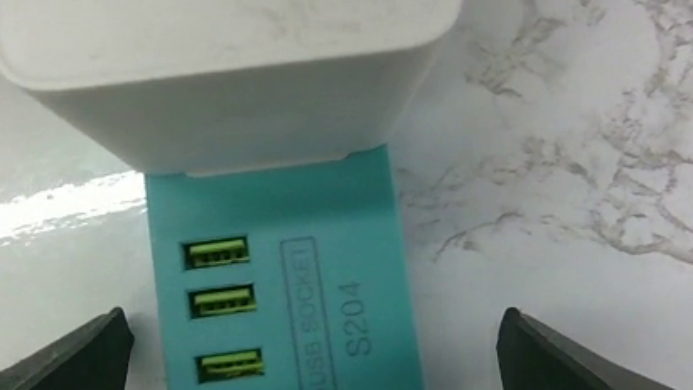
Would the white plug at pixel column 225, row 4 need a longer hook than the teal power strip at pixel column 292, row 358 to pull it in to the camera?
no
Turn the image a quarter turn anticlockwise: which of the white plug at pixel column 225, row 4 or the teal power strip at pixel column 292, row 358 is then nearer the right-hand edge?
the teal power strip
